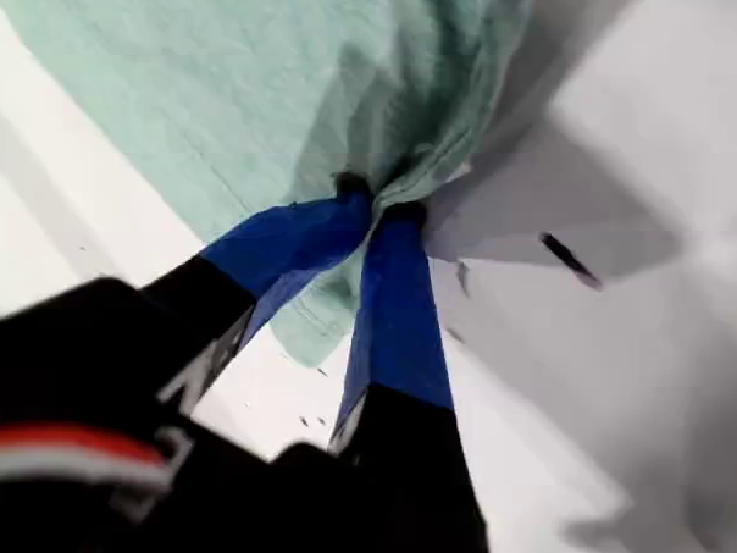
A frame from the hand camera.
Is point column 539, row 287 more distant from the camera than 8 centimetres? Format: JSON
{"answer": true}
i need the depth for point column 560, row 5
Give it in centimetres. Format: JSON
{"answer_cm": 13}
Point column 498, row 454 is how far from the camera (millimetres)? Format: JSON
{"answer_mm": 198}
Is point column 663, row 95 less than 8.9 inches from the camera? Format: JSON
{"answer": true}
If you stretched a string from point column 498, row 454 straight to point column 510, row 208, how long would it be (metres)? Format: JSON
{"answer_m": 0.09}
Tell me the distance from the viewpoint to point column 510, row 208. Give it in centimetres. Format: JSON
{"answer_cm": 15}
